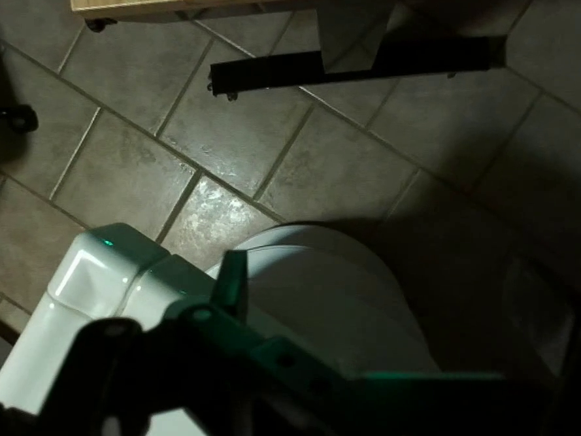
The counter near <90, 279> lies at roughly 0.33 meters from the camera.
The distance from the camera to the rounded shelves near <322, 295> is 0.64 meters.
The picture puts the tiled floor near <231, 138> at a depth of 1.28 meters.
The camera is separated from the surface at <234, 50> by 1.25 meters.
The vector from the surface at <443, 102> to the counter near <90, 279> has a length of 1.09 meters.
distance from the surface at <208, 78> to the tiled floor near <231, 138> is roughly 0.18 meters
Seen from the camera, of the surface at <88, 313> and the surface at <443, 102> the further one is the surface at <443, 102>.
